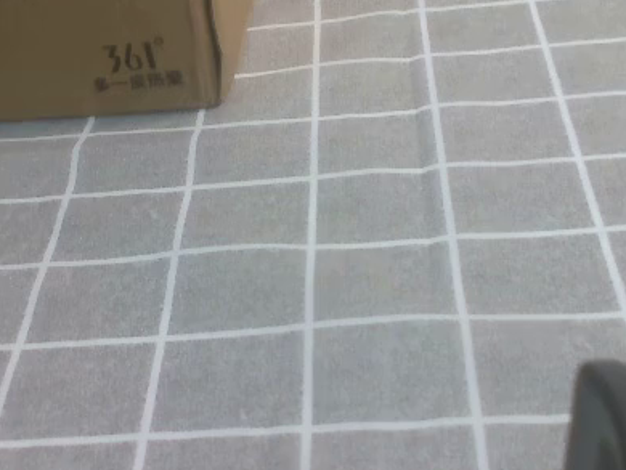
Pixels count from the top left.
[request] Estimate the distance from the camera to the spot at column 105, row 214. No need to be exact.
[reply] 36 centimeters
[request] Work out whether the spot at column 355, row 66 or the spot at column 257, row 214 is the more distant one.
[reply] The spot at column 355, row 66
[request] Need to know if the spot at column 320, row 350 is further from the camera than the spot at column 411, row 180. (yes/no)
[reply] No
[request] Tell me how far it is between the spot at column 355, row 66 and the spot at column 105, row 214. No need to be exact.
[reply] 13 centimeters
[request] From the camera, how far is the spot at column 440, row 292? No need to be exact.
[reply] 31 centimeters
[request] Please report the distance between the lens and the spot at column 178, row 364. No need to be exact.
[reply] 30 centimeters
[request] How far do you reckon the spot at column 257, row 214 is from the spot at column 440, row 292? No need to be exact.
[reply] 8 centimeters
